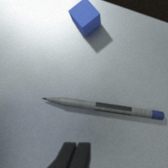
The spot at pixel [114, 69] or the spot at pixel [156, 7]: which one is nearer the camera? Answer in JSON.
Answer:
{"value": "spot at pixel [114, 69]"}
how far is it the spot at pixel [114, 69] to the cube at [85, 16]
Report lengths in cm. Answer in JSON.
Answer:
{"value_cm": 6.1}
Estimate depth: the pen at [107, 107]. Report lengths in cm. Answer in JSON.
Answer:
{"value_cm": 17.0}
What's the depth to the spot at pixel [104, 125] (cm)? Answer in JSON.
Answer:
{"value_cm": 17.8}
